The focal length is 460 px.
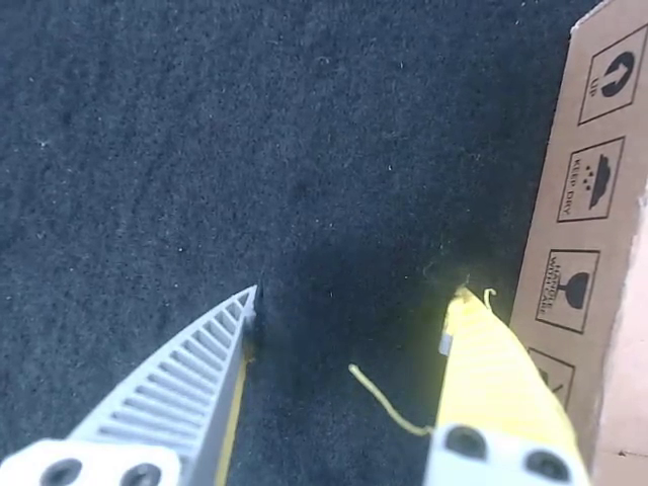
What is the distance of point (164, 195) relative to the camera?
0.501 feet

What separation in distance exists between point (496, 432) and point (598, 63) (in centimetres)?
11.7

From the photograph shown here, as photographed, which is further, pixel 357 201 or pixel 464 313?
pixel 357 201

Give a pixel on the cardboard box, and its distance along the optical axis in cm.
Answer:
(598, 203), 12.3 cm

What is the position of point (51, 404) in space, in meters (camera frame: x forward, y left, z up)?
(0.149, 0.084, -0.054)

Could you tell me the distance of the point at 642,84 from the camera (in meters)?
0.115

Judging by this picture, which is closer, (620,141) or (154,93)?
(620,141)

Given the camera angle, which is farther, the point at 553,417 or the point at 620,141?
the point at 620,141

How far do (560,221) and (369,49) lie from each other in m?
0.083

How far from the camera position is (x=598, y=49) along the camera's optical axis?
0.140 meters

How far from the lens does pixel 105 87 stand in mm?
152

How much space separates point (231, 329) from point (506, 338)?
6.6cm

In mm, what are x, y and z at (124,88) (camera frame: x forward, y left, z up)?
(152, 62, 49)

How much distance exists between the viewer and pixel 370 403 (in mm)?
157

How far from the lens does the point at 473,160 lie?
0.159m

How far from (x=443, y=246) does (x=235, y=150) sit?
78 mm

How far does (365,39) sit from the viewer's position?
15.7 centimetres

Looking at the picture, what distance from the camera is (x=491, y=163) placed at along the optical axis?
0.160m
